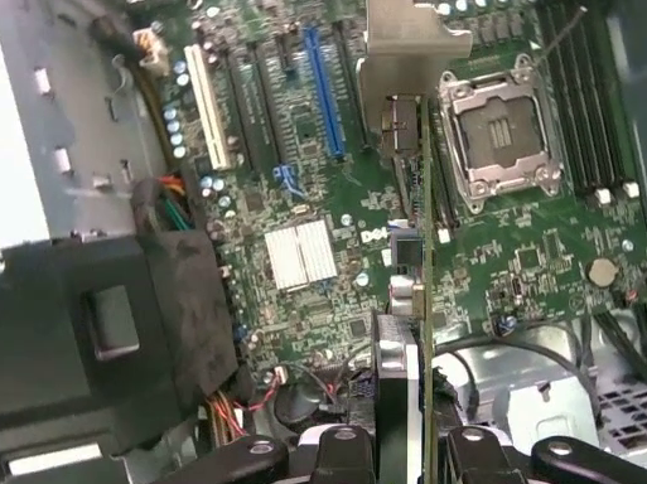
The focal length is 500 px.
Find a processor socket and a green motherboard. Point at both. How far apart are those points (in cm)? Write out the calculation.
Processor socket: pixel (496, 116), depth ≈ 35.1 cm
Green motherboard: pixel (516, 257), depth ≈ 36.0 cm
Offset in the image plane ≈ 10.2 cm
Depth offset = 36.0 - 35.1 = 0.9 cm
Total distance = sqrt(offset in the image plane^2 + depth offset^2) = sqrt(10.2^2 + 0.9^2) = 10.2 cm
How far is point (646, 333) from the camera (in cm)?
37.6
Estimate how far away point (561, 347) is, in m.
0.37
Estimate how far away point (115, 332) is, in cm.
23.1
